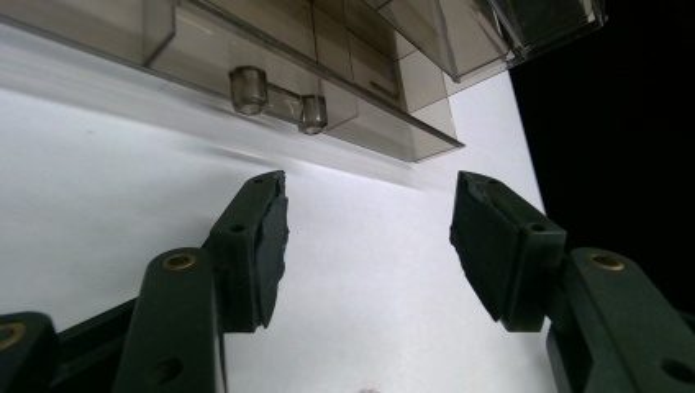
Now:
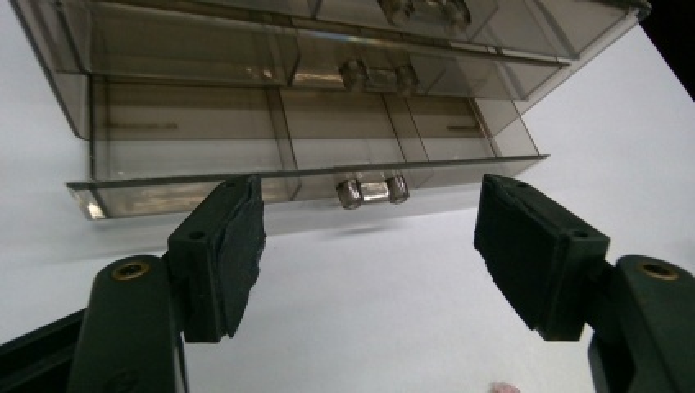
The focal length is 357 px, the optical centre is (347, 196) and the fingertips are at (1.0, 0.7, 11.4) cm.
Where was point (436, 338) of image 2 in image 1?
[312, 327]
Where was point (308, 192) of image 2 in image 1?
[179, 69]
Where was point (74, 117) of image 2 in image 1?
out of view
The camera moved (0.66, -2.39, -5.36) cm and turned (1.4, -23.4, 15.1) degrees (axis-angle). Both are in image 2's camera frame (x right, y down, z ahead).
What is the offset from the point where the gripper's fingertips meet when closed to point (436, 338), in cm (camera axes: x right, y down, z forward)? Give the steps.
Match in image 1: (312, 327)
Lens distortion: small
Corrected for the turn = (312, 327) rotated by (-1.4, 23.4, -15.1) degrees = (501, 331)
Parallax in x = 501 - 436 = 65 px
Pixels from centre = 501 - 347 = 154 px
Depth = (focal length × move right - pixels from centre × move ahead) / parallax = (357 × 0.66 - 154 × (-5.36)) / 65 = (235.62 - (-825.44)) / 65 = 1061.06 / 65 = 16.3 cm
Right of the camera = (x - centre x) × depth / focal length = (436 - 347) × 16.3 / 357 = 4.1 cm
Down from the camera = (y - centre y) × depth / focal length = (338 - 196) × 16.3 / 357 = 6.5 cm
From the fingertips = (right, down, depth) - fingertips = (4.1, 6.5, 16.3) - (1.0, 0.7, 11.4) = (3.1, 5.8, 4.9) cm
Would closing now pinch that exact spot? no
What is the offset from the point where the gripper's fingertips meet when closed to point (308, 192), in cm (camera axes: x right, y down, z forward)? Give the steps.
Match in image 1: (179, 69)
Lens distortion: small
Corrected for the turn = (179, 69) rotated by (-1.4, 23.4, -15.1) degrees = (313, 116)
Parallax in y = 116 - 192 = -76 px
Pixels from centre = 116 - 196 = -80 px
Depth = (focal length × move down - pixels from centre × move ahead) / parallax = (357 × (-2.39) - (-80) × (-5.36)) / (-76) = (-853.23 - 428.8) / (-76) = -1282.03 / (-76) = 16.9 cm
Right of the camera = (x - centre x) × depth / focal length = (308 - 347) × 16.9 / 357 = -1.8 cm
Down from the camera = (y - centre y) × depth / focal length = (192 - 196) × 16.9 / 357 = -0.2 cm
From the fingertips = (right, down, depth) - fingertips = (-1.8, -0.2, 16.9) - (1.0, 0.7, 11.4) = (-2.8, -0.9, 5.5) cm
Would closing now pinch that exact spot? no
